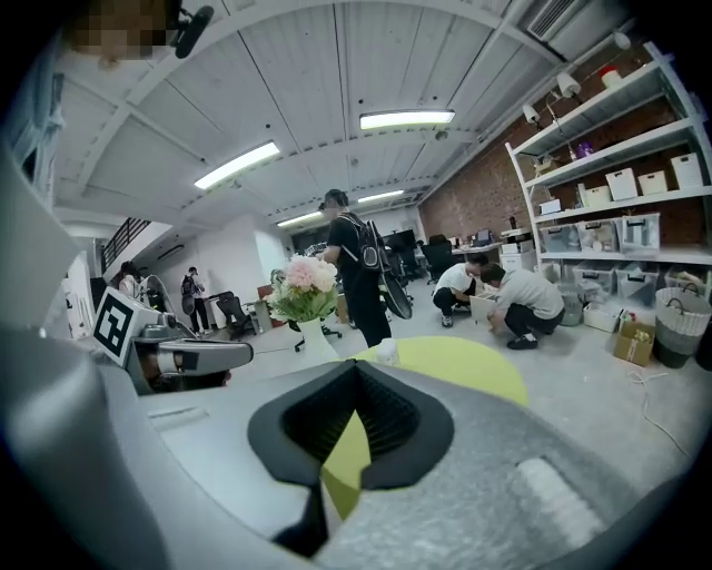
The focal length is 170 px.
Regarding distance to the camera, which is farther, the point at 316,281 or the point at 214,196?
the point at 214,196

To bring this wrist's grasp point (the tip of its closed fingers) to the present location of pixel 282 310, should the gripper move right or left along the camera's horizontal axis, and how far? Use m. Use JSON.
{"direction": "left", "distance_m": 0.155}

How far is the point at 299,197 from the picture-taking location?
12.581 feet

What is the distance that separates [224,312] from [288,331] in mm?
1507

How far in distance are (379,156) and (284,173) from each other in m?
1.85

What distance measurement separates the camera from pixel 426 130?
7.125 ft

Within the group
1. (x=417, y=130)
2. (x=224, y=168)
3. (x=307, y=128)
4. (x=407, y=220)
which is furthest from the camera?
(x=407, y=220)

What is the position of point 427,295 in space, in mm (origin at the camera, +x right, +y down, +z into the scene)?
(1515, 293, 3337)

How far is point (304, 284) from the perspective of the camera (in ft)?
1.04

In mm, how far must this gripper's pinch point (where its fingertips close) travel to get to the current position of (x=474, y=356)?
445

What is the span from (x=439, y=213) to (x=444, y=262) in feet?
7.76

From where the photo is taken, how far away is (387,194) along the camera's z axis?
160.43 inches

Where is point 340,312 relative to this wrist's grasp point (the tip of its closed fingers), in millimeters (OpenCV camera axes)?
(-232, 484, 2797)

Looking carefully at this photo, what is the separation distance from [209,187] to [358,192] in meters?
3.45

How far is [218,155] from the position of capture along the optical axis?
1.61m

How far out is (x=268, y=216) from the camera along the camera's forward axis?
4.29 meters

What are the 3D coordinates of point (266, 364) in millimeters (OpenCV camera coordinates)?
(-1195, 1127, 2007)

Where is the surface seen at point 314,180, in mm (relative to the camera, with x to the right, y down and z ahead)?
(-859, -2139, 3239)

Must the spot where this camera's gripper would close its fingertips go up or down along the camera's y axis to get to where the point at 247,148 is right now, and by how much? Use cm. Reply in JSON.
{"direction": "up", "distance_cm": 189.0}

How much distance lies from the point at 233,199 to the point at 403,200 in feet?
15.31

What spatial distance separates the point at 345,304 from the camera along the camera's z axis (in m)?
2.84

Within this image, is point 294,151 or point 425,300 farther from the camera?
point 425,300

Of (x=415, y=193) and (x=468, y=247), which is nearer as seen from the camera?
(x=468, y=247)

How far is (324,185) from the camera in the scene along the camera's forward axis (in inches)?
140.13

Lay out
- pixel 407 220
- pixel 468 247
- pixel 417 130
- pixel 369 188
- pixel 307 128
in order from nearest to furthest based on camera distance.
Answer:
pixel 307 128
pixel 417 130
pixel 468 247
pixel 369 188
pixel 407 220

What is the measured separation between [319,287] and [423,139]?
3.33 meters

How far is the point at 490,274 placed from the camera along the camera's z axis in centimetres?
133.7
